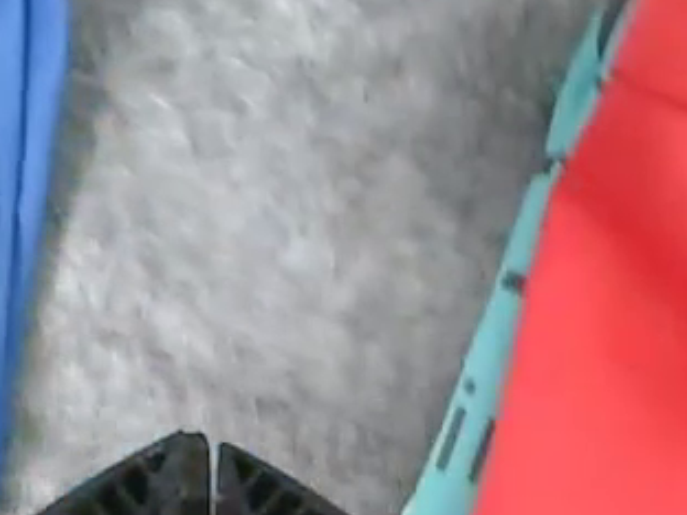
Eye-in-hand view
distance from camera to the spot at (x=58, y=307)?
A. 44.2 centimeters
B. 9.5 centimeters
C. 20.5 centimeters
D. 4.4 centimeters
C
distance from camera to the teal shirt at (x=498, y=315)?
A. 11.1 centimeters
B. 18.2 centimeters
B
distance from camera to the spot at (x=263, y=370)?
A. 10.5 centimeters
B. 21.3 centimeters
B
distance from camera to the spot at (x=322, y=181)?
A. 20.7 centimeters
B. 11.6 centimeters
A
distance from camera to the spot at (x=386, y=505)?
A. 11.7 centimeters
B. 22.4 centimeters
B
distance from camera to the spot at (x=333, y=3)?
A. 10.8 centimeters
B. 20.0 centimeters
B
